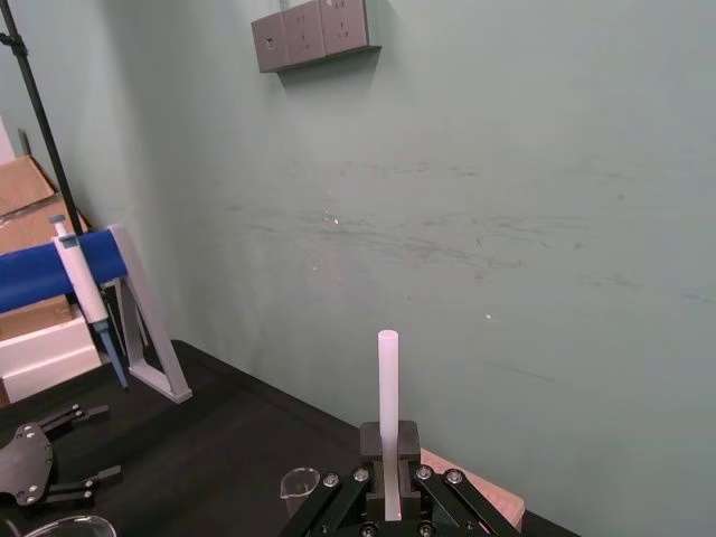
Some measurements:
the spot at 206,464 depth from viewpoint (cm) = 54.2
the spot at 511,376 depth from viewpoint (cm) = 72.5
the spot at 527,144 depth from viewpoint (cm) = 58.7
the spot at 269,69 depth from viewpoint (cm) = 79.2
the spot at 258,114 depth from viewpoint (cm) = 90.7
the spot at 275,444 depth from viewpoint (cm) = 56.5
